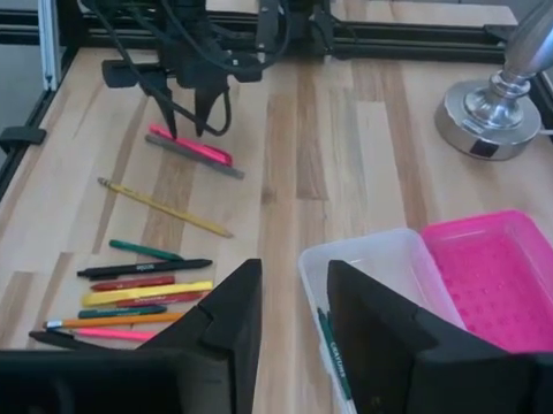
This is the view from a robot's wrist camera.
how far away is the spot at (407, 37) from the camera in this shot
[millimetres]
643 millimetres.

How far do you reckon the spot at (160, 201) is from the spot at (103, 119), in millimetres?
176 millimetres.

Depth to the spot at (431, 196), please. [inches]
18.7 inches.

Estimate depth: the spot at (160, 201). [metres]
0.453 metres.

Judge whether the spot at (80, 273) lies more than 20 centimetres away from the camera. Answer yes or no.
Yes.

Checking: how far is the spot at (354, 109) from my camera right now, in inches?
21.9 inches.

